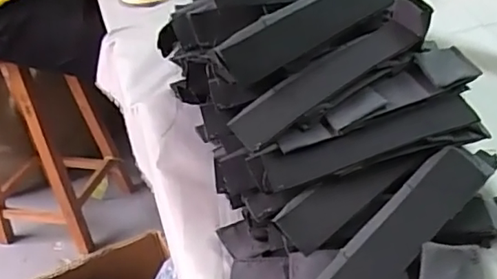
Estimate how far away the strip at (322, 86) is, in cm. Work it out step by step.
Edges: (237, 138), (405, 26)
Physical size ≈ 17.5 cm
Size in pixels = √((405 - 237)² + (138 - 26)²) = 202 px
Focal length ≈ 550 px
Distance = focal length · physical size / size in pixels = 550 · 17.5 / 202 = 47.6 cm
